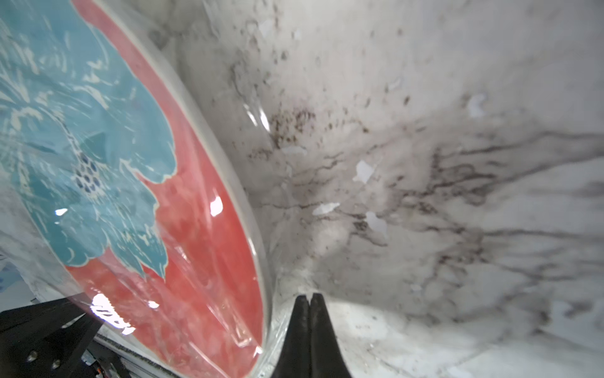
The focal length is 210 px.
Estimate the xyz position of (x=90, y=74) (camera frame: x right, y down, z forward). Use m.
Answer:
(-0.086, -0.043, 0.086)

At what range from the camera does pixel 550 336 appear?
0.230 feet

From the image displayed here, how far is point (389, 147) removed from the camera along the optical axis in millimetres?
70

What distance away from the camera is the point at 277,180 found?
9.2cm

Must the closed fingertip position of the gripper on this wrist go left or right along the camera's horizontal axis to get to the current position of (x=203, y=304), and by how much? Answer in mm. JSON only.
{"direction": "left", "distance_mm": 56}

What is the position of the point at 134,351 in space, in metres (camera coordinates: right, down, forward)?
(-0.222, 0.201, 0.279)

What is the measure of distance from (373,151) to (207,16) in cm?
7.7

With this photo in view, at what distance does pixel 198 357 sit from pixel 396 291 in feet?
0.427

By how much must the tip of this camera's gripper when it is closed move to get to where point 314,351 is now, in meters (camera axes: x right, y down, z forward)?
(0.003, -0.003, -0.030)

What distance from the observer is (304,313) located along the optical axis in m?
0.082

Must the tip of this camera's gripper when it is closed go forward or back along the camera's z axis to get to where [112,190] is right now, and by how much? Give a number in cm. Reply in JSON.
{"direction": "forward", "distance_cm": 1.9}

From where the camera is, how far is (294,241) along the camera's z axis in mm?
100

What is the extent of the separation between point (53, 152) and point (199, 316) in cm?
12.8

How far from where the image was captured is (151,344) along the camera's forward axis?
0.510 feet

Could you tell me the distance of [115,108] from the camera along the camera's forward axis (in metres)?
0.088

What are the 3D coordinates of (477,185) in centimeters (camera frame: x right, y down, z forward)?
(5.3, -0.1, 6.4)

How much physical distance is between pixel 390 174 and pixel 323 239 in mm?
39

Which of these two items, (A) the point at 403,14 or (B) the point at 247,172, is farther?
(B) the point at 247,172

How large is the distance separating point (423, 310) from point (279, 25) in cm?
11.3

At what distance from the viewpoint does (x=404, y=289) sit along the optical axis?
0.086 meters

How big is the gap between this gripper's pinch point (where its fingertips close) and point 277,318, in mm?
39

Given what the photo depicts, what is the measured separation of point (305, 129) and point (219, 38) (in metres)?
0.046

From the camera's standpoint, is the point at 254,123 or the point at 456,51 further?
the point at 254,123

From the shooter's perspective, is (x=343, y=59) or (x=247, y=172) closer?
(x=343, y=59)

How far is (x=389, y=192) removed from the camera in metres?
0.075
